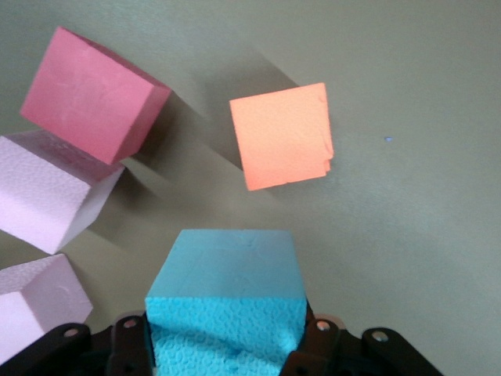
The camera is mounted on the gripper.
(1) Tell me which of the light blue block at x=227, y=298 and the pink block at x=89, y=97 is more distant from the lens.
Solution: pink block
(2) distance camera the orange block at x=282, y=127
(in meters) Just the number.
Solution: 0.190
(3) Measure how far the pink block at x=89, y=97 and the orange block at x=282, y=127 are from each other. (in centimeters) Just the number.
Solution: 11.9
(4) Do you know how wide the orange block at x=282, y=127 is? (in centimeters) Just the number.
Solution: 5.9
